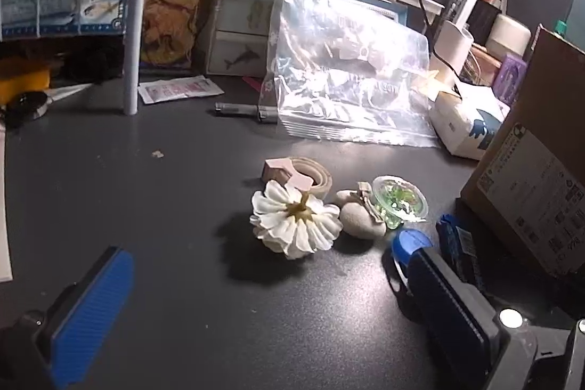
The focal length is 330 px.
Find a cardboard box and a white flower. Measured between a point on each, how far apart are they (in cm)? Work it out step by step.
Cardboard box: at (552, 162), depth ≈ 18.8 cm
White flower: at (294, 225), depth ≈ 18.0 cm
Difference in the image plane ≈ 21.2 cm
Depth difference = 18.8 − 18.0 = 0.8 cm
Straight-line distance = √(difference in the image plane² + depth difference²) = √(21.2² + 0.8²) = 21.2 cm
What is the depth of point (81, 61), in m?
0.300
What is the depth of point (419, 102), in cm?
38.8
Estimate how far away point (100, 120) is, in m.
0.257
